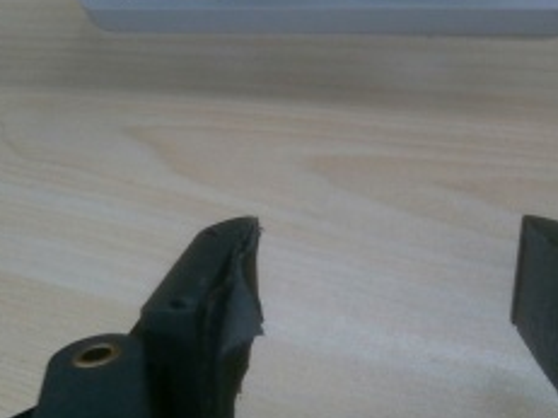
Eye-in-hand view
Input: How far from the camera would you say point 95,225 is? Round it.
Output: 8in
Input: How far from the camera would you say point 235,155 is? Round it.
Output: 8in
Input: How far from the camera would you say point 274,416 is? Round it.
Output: 6in
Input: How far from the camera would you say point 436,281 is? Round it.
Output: 6in
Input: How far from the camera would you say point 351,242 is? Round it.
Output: 6in
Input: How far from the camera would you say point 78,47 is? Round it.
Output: 10in
